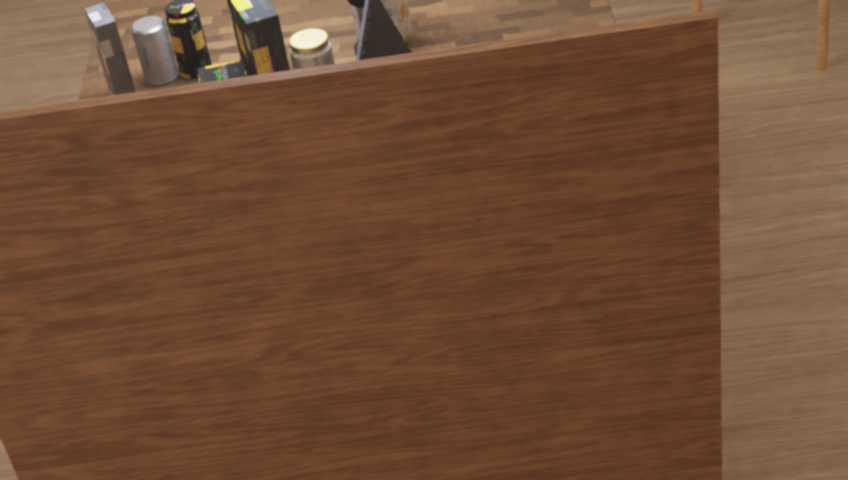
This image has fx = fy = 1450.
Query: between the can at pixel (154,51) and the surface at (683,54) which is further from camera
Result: can at pixel (154,51)
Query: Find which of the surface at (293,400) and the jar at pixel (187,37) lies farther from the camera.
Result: jar at pixel (187,37)
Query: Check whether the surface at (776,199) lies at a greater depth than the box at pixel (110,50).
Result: Yes.
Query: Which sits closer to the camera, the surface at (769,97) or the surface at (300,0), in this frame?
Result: surface at (300,0)
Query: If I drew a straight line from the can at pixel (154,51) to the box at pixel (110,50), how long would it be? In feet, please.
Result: 0.4
